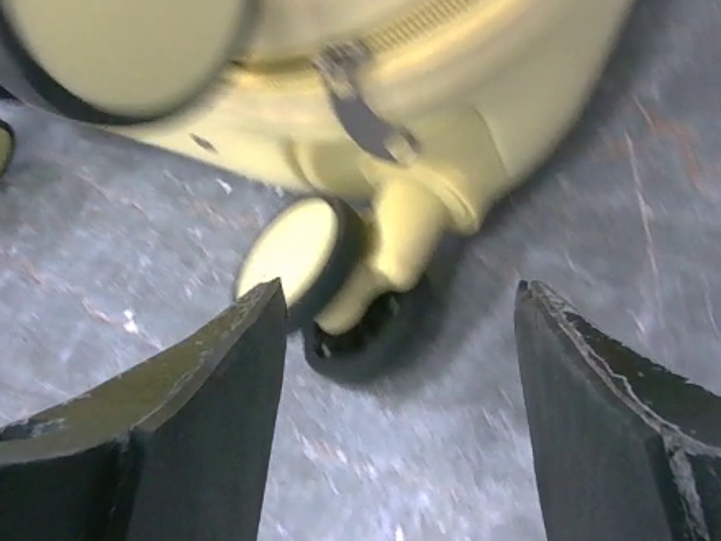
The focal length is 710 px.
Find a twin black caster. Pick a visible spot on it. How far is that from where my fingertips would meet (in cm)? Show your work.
Where the fingertips would meet: at (398, 294), depth: about 15.0 cm
Twin black caster: at (310, 251), depth: about 23.2 cm
Forward = object depth - fingertip depth = 23.2 - 15.0 = 8.2 cm
Right of the fingertips: about -3.0 cm
Down from the fingertips: about -0.4 cm
Straight-line distance = sqrt(forward^2 + right^2 + down^2) = sqrt(8.2^2 + (-3.0)^2 + (-0.4)^2) = 8.7 cm
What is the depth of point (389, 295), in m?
0.244
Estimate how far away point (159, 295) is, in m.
0.326
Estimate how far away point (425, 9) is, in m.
0.183
